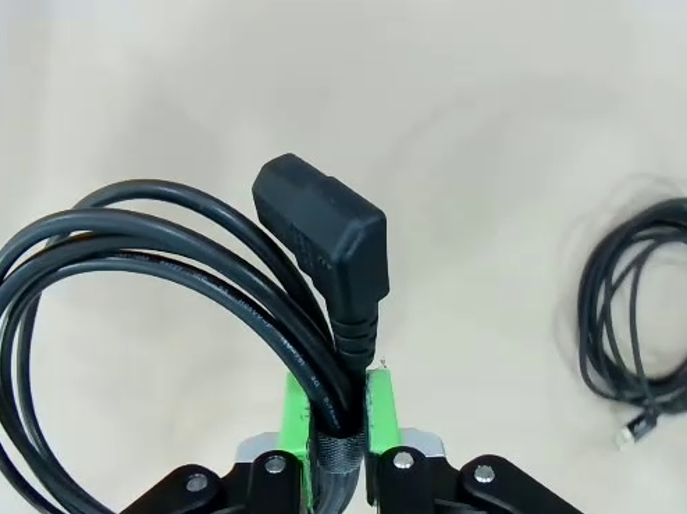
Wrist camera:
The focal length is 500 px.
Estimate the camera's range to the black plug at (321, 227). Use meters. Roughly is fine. The black plug at (321, 227) sits 0.11 m from the camera.
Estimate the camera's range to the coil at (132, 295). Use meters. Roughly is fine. The coil at (132, 295) sits 0.31 m from the camera.
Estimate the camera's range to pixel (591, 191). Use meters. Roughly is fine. Pixel (591, 191) sits 0.28 m from the camera.
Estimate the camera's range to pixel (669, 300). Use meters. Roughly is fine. Pixel (669, 300) sits 0.29 m from the camera.
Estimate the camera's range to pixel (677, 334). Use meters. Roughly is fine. Pixel (677, 334) sits 0.29 m from the camera.
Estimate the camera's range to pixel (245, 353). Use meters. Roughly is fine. Pixel (245, 353) sits 0.31 m from the camera.
